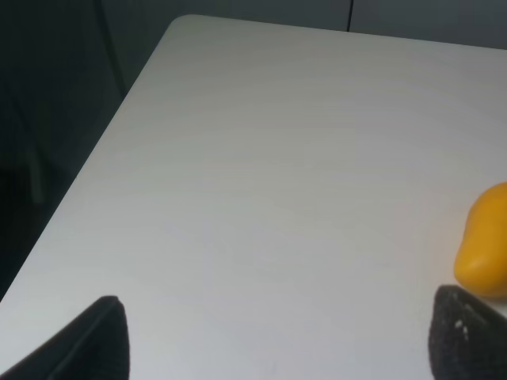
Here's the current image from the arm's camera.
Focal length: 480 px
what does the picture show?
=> A mostly empty white tabletop with a rounded yellow-orange object at the right edge, and two dark gripper fingers at the bottom of the frame.
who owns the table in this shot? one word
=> Unknown
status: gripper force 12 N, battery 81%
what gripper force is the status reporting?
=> The gripper force is 12 N.
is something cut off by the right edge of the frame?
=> Yes, a rounded yellow-orange object is cut off there.
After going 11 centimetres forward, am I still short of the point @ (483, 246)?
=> yep
